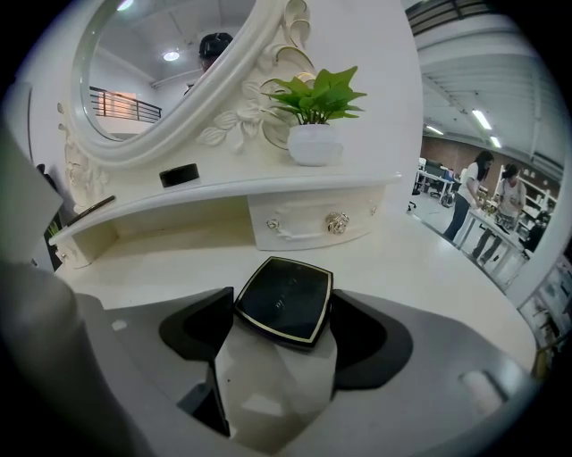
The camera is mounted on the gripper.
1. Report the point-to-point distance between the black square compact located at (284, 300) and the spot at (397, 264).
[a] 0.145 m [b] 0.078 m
a
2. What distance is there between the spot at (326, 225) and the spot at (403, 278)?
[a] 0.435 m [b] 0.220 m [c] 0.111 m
c
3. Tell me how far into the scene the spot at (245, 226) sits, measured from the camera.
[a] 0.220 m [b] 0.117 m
a
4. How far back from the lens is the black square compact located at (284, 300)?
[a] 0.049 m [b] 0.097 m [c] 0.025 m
b
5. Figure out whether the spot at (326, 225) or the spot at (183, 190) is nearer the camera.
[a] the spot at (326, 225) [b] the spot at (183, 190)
b
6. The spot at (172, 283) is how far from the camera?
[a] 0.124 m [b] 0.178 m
a
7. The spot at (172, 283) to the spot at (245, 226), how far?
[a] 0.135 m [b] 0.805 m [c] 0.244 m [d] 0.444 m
a
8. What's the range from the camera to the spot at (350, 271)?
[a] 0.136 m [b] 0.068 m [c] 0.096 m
a
